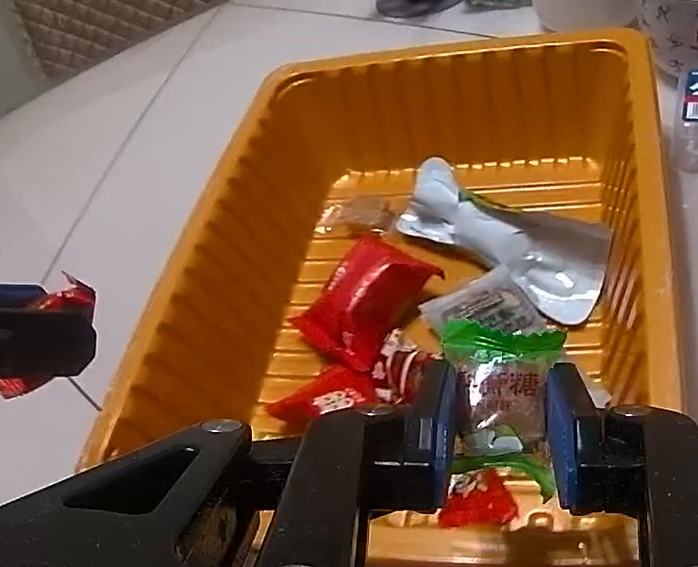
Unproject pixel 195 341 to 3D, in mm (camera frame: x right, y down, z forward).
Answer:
(-69, 26, 313)

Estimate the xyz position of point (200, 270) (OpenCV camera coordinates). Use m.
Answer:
(-0.069, -0.005, 0.323)

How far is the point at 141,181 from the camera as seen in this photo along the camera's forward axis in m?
0.512

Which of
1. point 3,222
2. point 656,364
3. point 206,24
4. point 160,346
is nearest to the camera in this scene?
point 656,364

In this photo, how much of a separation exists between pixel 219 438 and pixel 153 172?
0.451 metres

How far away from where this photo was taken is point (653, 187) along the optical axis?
10.04 inches

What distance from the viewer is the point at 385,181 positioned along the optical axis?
1.352 feet

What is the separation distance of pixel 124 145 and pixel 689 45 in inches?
16.98

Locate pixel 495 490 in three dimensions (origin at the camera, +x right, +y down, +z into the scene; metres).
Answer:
(0.053, 0.079, 0.257)

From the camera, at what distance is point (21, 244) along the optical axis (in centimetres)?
51.4

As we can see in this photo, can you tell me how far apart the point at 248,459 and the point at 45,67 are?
1.341 meters

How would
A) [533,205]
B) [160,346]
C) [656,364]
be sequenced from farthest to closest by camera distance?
[533,205] > [160,346] > [656,364]

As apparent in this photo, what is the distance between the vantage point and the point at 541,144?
377mm

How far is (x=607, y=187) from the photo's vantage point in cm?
33.6

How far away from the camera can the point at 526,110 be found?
36.8 cm

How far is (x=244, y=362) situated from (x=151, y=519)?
0.869 ft

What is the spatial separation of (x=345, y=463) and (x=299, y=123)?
13.42 inches

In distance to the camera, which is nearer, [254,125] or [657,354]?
[657,354]

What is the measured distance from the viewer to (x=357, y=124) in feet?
1.327

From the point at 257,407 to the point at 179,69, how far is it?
403 millimetres

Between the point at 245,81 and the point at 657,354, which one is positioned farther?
the point at 245,81

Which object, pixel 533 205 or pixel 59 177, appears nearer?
pixel 533 205

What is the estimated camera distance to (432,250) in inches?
14.36
